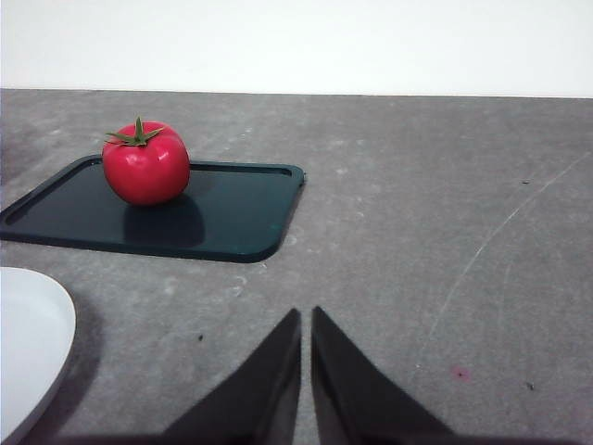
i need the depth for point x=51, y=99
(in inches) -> 28in
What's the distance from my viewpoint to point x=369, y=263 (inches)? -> 13in
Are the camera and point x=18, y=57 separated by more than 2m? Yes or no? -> no
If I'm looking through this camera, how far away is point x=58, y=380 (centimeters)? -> 23cm
